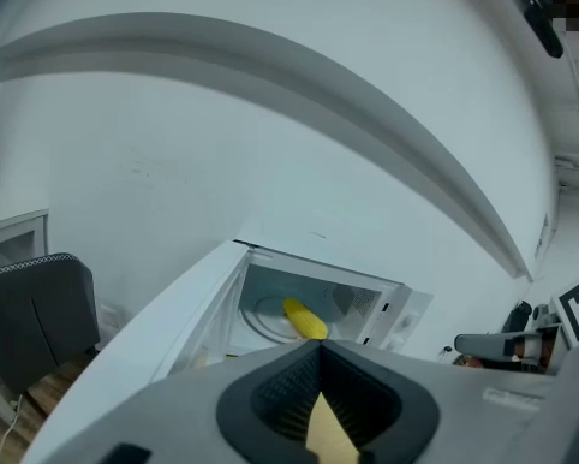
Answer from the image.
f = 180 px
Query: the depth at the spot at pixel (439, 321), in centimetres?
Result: 91.9 cm
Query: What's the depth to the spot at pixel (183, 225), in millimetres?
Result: 599 mm
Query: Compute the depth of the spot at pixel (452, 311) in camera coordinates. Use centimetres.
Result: 93.1 cm
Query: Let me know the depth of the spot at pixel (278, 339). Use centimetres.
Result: 36.1 cm
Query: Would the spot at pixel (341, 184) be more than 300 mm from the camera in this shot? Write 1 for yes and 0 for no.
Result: 1
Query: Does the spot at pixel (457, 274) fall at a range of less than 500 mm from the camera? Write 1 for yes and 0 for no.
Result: 0
